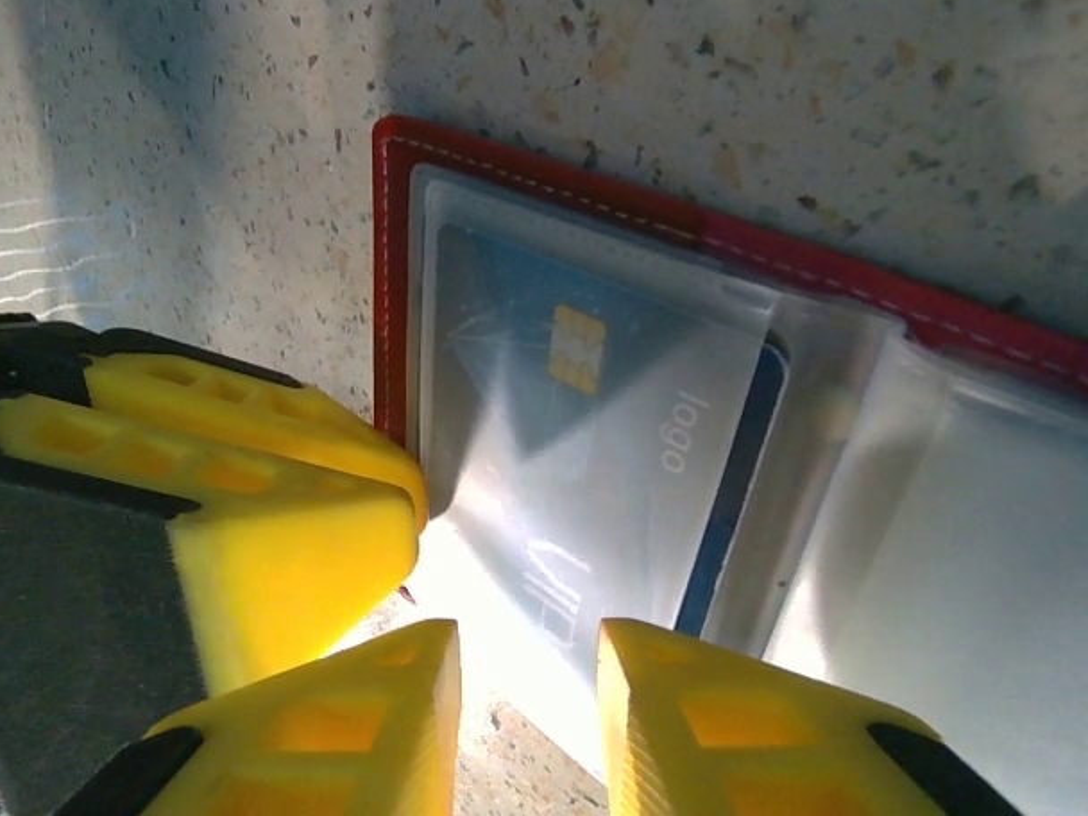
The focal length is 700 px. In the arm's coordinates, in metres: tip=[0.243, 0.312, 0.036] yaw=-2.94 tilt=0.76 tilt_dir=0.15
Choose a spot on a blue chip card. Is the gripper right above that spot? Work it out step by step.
Blue chip card: pixel (571, 432)
Spot straight below the gripper: (607, 590)
Offset right in the picture ≈ -0.007 m
Offset up in the picture ≈ 0.024 m
Picture right, in the arm's axes = (cos(yaw), sin(yaw)) = (cos(-2.94), sin(-2.94)) = (-0.980, -0.200)
Picture up, in the arm's axes = (-sin(yaw), cos(yaw)) = (0.200, -0.980)
Move = offset right × picture right + offset up × picture up = -0.007 × (-0.980, -0.200) + 0.024 × (0.200, -0.980) = (0.012, -0.022) m
Goal = tip + move = (0.243, 0.312) + (0.012, -0.022) = (0.255, 0.290) m
Distance to move = √(0.012² + (-0.022)²) = 0.025 m
Lined up (within 0.02 m)? 0.025 ≥ 0.02, so no
